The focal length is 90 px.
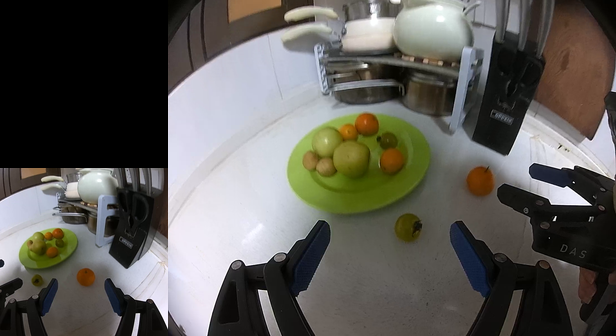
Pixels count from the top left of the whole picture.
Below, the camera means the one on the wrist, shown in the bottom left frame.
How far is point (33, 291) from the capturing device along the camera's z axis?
0.17 meters

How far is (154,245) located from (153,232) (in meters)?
0.12

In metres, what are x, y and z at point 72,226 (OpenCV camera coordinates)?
(-0.057, -0.125, 0.414)

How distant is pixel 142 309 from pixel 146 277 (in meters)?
0.19

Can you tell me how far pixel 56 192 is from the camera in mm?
431

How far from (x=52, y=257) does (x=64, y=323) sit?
0.18 meters

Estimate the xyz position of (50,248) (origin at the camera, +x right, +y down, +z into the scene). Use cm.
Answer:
(-9.8, -1.0, 24.0)

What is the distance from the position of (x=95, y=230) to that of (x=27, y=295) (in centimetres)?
31.9

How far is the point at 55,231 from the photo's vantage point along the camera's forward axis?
11.91 inches

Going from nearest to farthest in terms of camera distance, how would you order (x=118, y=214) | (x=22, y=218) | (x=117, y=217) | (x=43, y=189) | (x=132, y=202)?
1. (x=132, y=202)
2. (x=118, y=214)
3. (x=117, y=217)
4. (x=43, y=189)
5. (x=22, y=218)

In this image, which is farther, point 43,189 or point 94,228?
point 43,189

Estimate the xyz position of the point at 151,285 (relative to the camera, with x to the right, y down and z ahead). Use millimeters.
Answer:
(195, 92, 177)

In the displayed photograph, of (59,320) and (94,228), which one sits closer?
(59,320)

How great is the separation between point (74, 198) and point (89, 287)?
1.215 feet

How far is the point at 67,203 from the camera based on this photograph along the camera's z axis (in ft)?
1.14

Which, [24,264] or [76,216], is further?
[76,216]

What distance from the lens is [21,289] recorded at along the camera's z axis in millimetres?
171

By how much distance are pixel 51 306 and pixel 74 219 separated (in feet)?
1.24

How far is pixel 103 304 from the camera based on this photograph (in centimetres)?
15.7

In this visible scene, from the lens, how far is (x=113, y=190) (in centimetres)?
18.8

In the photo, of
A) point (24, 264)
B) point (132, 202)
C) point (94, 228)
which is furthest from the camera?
point (94, 228)

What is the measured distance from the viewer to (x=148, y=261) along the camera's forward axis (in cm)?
24.4

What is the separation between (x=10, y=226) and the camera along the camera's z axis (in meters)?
0.39
